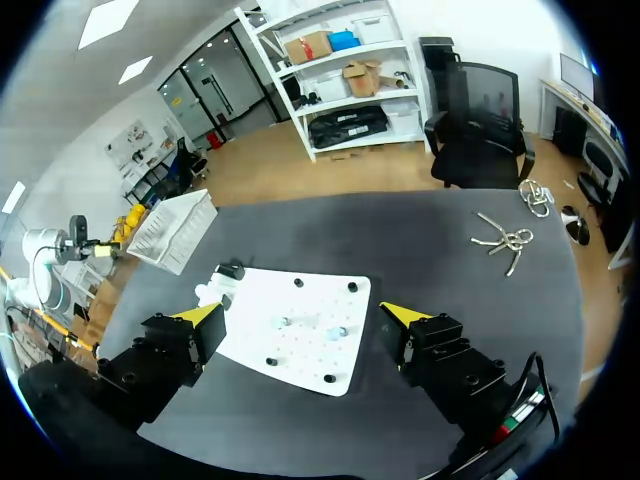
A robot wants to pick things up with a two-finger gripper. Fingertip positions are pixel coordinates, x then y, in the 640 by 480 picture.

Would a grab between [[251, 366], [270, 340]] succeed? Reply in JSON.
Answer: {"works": false, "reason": "misses"}

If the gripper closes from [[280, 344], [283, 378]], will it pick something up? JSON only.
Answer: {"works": false, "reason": "slips"}

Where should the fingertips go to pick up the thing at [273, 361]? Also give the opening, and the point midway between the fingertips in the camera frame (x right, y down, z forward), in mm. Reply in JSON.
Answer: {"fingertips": [[266, 371], [280, 352]], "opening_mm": 33, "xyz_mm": [-45, 168, 235]}

